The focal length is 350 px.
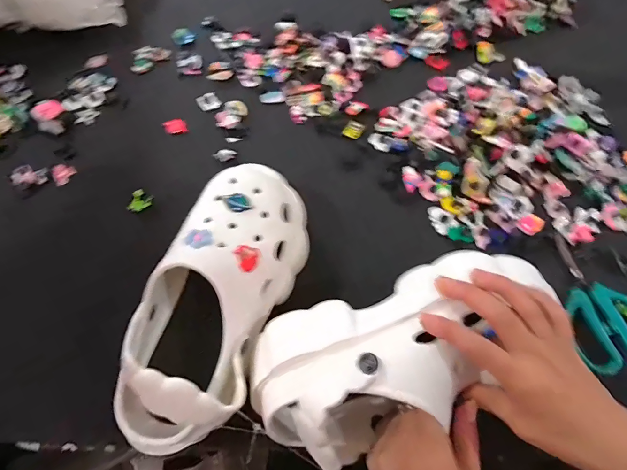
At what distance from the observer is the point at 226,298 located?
0.963 feet

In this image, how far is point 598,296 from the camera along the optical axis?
1.260 feet

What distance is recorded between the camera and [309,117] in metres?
0.481

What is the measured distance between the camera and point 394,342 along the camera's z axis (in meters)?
0.265

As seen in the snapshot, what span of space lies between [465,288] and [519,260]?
78 mm

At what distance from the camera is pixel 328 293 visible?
1.247 feet

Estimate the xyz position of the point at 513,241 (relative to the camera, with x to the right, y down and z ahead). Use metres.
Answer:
(0.238, 0.007, 0.415)

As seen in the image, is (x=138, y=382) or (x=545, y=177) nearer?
(x=138, y=382)

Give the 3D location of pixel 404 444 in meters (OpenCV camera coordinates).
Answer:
(0.067, 0.153, 0.265)

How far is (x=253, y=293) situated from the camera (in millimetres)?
313

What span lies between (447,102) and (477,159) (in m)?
0.096

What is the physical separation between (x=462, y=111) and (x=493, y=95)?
2.62 inches

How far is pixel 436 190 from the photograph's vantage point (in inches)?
17.28

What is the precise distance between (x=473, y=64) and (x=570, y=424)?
0.498m

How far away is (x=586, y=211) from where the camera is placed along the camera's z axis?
1.421ft

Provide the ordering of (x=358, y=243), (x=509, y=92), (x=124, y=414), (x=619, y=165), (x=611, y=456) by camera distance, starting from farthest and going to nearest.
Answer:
(x=509, y=92), (x=619, y=165), (x=358, y=243), (x=124, y=414), (x=611, y=456)

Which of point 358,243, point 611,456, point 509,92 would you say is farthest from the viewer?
point 509,92

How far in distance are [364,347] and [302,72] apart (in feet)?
1.336

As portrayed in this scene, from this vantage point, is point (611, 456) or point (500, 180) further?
point (500, 180)

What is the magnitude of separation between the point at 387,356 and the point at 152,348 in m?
0.198

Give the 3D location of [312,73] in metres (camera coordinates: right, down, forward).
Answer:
(-0.002, -0.239, 0.508)

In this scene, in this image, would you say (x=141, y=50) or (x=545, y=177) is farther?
(x=141, y=50)

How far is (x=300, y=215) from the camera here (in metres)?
0.380
